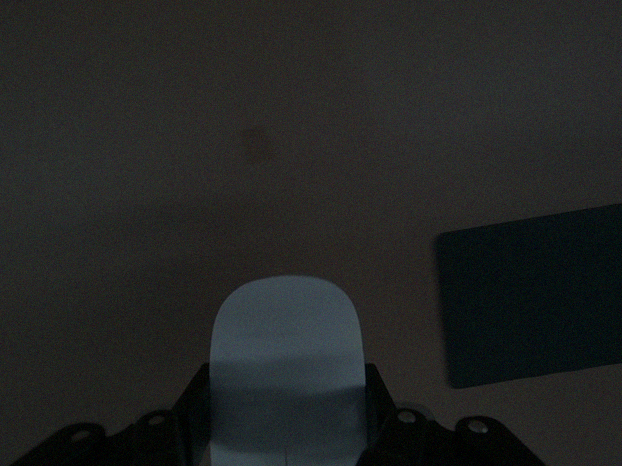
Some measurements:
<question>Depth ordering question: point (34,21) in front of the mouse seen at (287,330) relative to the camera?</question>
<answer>No</answer>
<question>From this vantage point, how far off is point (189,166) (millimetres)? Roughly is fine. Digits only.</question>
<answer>327</answer>
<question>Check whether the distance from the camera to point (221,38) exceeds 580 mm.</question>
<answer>No</answer>
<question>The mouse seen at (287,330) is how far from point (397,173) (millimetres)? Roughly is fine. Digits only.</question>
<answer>228</answer>
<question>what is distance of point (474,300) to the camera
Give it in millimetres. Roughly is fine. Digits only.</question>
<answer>360</answer>
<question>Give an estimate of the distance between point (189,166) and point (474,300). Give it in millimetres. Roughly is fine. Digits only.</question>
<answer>292</answer>
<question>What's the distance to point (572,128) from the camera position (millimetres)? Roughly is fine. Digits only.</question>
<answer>325</answer>
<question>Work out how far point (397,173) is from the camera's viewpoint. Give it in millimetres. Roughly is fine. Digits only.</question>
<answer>332</answer>
